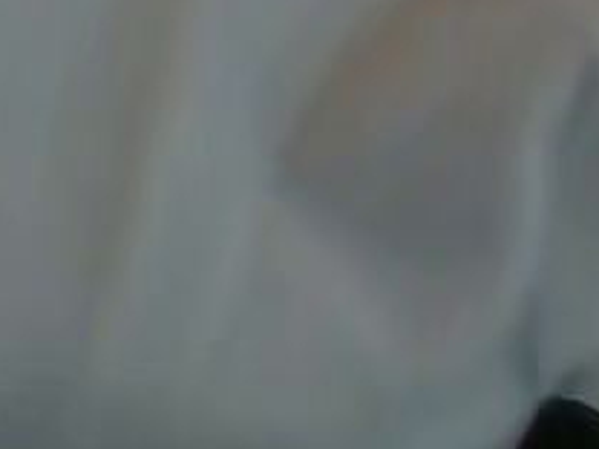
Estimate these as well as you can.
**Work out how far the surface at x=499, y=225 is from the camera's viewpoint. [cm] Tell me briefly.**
The distance between the lens and the surface at x=499, y=225 is 11.4 centimetres.

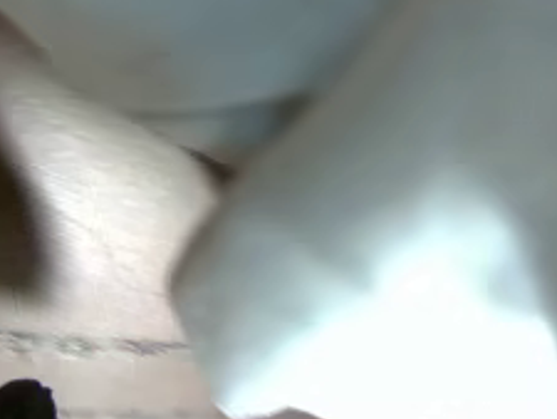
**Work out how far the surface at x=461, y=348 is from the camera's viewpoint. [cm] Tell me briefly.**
The distance between the lens and the surface at x=461, y=348 is 12.1 centimetres.

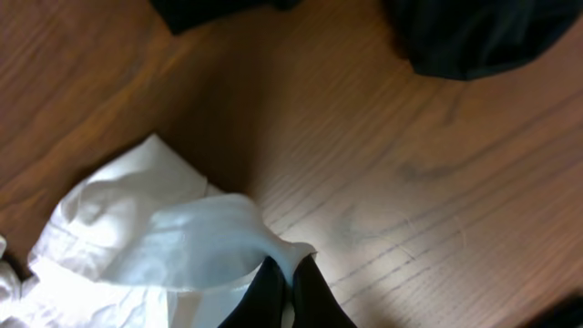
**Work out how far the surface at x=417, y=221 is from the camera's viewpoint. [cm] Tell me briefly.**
The distance between the lens and the surface at x=417, y=221 is 25.6 centimetres.

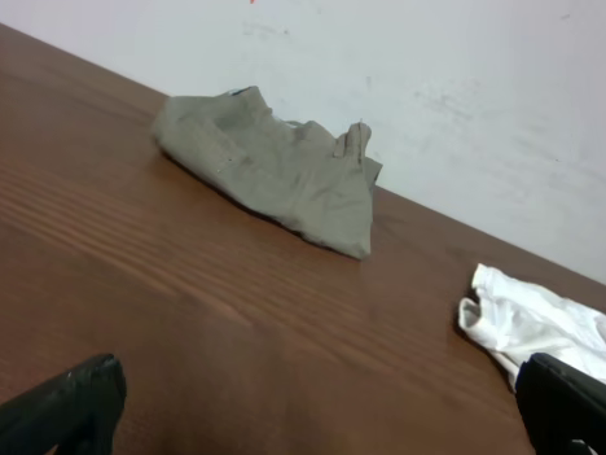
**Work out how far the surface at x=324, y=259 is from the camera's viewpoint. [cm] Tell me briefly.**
The distance between the lens and the surface at x=324, y=259 is 43.0 centimetres.

